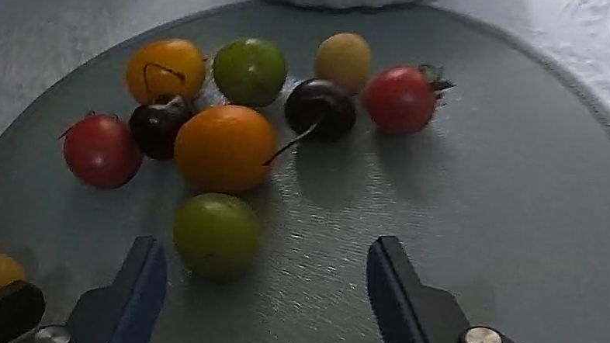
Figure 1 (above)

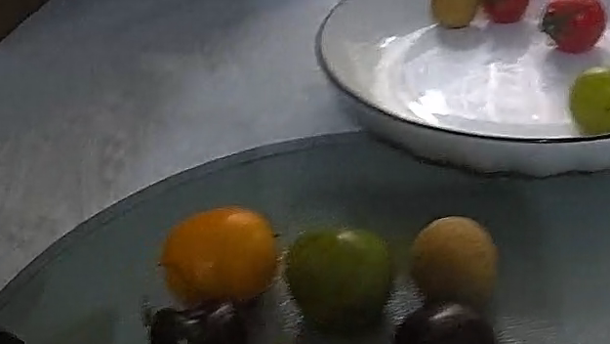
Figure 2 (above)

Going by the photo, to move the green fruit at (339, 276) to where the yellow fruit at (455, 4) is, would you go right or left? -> right
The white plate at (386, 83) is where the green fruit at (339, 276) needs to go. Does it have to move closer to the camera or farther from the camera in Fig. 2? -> farther
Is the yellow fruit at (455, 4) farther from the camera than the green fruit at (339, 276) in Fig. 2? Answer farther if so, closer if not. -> farther
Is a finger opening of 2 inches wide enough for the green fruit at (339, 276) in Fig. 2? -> Yes.
